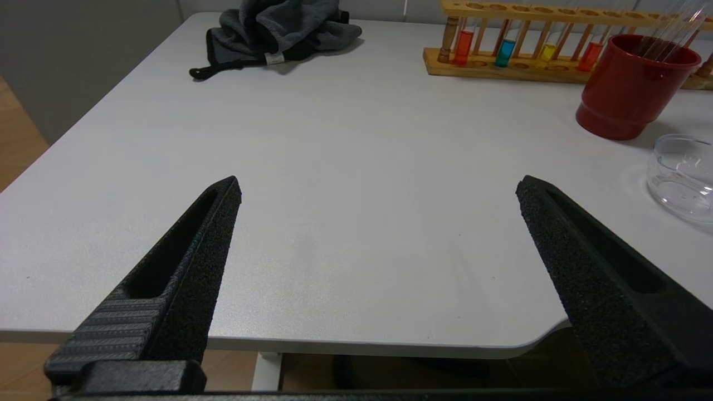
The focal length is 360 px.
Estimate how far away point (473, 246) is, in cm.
27.7
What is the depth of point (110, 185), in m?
0.309
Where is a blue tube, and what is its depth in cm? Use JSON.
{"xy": [508, 43], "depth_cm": 48.4}
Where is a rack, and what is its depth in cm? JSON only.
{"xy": [560, 71], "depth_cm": 48.9}
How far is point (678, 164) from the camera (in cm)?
35.7
